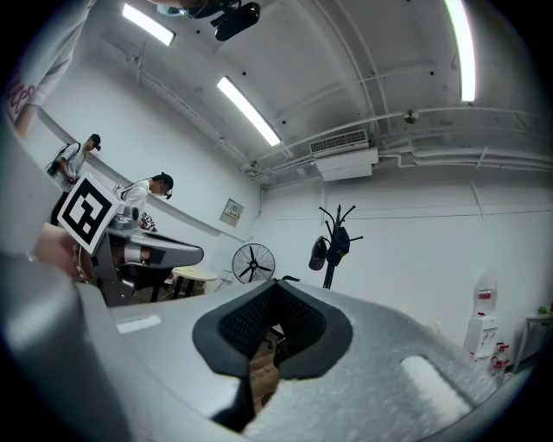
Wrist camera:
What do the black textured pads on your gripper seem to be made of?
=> Rubber or soft plastic
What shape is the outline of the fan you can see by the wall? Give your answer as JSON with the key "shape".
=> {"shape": "round"}
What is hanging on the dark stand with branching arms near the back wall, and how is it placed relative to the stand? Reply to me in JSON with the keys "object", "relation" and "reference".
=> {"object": "cap", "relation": "on", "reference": "coat rack"}
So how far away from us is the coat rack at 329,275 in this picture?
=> 0.82 m
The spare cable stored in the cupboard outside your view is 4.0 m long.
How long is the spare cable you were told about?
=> 4.0 m
